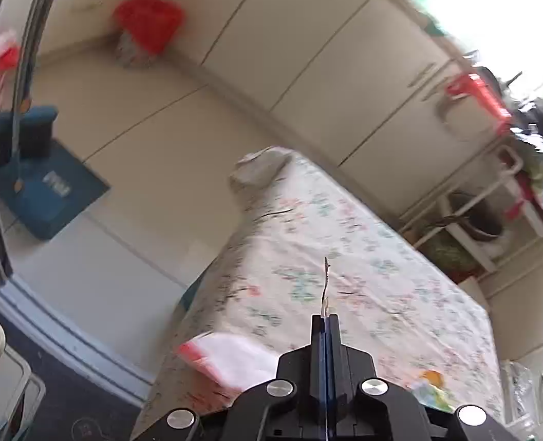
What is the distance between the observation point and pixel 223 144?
110.1cm

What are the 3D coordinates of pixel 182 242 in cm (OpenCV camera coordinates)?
(-22.4, 5.1, 77.2)

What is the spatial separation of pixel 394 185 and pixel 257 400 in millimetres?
1317

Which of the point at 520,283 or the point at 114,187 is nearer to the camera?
the point at 114,187

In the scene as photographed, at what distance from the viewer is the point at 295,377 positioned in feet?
0.28

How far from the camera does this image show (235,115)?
1.25m

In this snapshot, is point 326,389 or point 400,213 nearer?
point 326,389

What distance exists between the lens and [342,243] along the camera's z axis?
1.213 ft

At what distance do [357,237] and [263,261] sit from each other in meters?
0.17

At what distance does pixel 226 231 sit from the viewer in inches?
34.32

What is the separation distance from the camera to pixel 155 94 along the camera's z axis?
3.456 feet

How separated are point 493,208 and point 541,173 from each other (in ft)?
0.89

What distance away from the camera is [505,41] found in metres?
1.10

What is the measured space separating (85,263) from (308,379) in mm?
659

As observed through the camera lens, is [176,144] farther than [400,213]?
No

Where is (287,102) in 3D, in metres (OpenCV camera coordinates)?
(0.053, -0.472, 1.209)

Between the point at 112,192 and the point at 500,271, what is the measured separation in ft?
4.63

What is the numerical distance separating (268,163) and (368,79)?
843 millimetres

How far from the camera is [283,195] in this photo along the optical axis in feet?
1.16

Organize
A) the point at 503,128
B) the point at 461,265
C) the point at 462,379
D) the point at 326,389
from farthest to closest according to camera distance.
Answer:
the point at 461,265 → the point at 503,128 → the point at 462,379 → the point at 326,389

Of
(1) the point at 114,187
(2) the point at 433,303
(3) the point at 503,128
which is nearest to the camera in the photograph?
(2) the point at 433,303

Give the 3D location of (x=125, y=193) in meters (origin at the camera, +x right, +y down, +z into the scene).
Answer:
(-0.379, -0.075, 0.757)

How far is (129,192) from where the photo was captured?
2.506 feet
